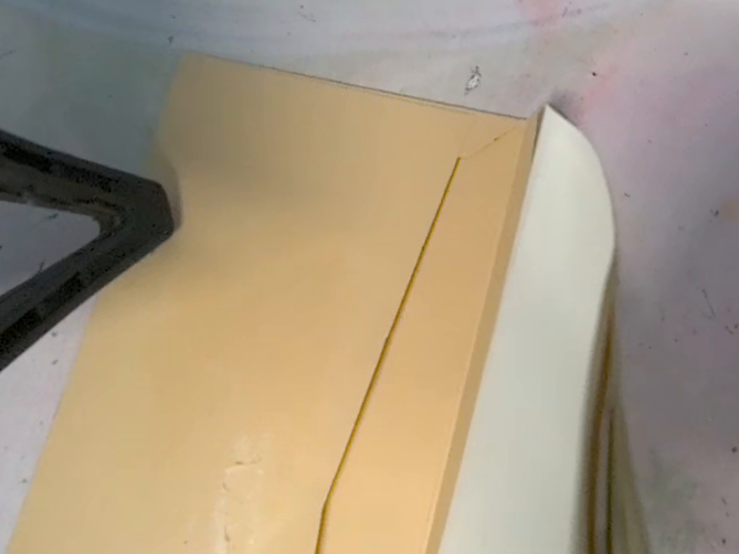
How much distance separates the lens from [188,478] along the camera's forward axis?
0.23 m

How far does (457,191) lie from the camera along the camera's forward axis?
221 millimetres

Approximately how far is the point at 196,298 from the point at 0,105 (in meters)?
0.09

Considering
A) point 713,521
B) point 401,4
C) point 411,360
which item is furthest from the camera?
point 401,4

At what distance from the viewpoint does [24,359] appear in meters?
0.26

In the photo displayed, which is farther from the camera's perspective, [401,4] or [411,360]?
[401,4]

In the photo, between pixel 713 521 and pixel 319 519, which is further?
pixel 319 519

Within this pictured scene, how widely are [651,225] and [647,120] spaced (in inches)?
1.19

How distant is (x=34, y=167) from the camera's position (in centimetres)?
21.1

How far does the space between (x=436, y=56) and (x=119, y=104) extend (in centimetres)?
9.9

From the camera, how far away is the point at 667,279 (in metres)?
0.20

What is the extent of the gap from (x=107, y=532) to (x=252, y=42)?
0.450 ft

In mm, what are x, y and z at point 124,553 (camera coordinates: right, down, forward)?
(-61, 68, 234)

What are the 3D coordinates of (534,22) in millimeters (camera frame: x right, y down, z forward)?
(51, -74, 223)

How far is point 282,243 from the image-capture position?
9.27 inches

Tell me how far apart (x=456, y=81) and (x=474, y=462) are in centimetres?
10.5

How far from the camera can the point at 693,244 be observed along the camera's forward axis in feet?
0.65

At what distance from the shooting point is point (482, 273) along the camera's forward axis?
21.4cm

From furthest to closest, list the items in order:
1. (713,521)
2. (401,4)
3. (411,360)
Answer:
1. (401,4)
2. (411,360)
3. (713,521)

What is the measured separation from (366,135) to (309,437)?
0.272 feet

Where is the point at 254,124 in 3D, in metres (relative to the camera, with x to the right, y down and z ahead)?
(-0.032, -0.044, 0.246)

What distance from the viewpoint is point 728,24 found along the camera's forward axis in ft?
0.67

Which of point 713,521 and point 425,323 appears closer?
point 713,521
